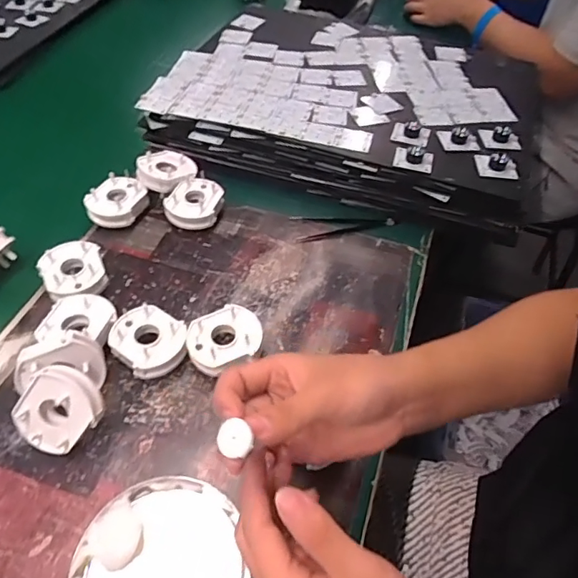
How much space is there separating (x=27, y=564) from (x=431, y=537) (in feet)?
1.357

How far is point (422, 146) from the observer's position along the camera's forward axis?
620 millimetres

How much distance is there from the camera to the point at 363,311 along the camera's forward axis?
0.538 metres

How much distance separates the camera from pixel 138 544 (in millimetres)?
385

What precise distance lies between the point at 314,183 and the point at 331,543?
45.7 cm

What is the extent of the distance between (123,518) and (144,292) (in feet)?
0.766

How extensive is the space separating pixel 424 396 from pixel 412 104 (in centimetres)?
48.3

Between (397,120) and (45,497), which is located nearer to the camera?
(45,497)

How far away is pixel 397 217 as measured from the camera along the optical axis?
62.2cm

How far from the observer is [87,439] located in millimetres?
437

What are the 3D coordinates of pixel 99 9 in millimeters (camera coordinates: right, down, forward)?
(-389, -572, 1023)

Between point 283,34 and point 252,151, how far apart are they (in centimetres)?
27.8

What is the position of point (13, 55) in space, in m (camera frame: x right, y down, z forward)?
(-0.472, -0.400, 0.855)

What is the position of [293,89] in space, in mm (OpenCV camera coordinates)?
(6, -278, 694)

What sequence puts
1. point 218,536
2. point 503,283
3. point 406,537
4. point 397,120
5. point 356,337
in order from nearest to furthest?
1. point 218,536
2. point 356,337
3. point 406,537
4. point 397,120
5. point 503,283

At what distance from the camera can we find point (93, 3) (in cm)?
99.4

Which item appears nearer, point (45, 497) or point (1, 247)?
point (45, 497)

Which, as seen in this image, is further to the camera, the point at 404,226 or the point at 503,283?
the point at 503,283

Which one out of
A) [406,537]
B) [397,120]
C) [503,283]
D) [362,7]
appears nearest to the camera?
[406,537]

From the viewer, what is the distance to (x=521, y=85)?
2.551 ft

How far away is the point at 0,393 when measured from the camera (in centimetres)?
45.9

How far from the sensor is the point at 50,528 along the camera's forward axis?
39.0 cm

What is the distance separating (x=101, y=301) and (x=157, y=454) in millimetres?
160
